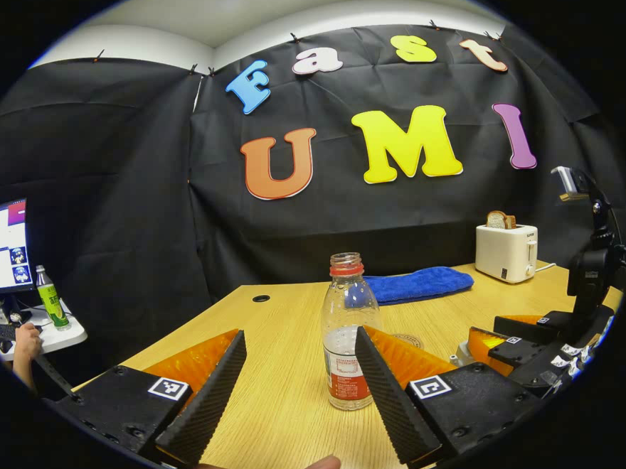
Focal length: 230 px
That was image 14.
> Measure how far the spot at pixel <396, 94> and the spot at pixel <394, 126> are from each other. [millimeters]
152 millimetres.
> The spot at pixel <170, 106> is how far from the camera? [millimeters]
639 millimetres.
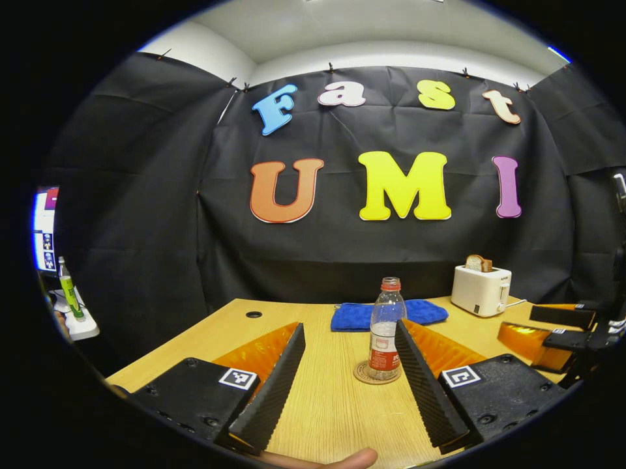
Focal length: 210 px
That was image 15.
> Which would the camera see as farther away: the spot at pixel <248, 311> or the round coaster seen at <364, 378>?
The spot at pixel <248, 311>.
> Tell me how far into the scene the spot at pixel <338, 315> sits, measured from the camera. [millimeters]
528 millimetres.
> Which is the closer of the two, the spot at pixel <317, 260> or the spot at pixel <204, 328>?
The spot at pixel <204, 328>.
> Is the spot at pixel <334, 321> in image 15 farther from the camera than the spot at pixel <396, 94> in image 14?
No.
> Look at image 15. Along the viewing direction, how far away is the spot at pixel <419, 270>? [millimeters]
607 millimetres.
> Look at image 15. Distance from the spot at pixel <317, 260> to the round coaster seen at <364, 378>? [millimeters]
453 millimetres.
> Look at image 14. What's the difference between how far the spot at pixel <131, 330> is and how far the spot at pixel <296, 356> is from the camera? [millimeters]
190 millimetres.
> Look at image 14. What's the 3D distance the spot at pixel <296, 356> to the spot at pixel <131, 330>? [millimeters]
625 millimetres.
